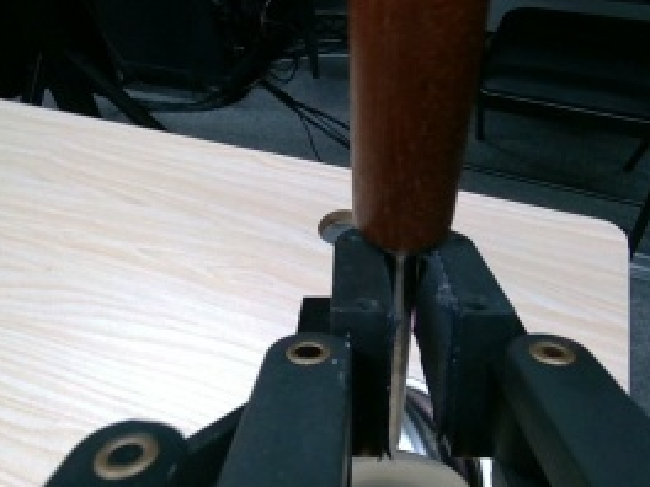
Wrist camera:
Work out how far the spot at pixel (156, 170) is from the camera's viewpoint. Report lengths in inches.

22.9

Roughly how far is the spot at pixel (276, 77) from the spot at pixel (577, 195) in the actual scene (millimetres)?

1064

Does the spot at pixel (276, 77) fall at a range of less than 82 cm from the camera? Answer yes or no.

No

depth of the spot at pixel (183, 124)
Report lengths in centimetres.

170.3

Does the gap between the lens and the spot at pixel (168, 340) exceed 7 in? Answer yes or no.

Yes

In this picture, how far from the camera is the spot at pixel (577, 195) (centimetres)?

137.3

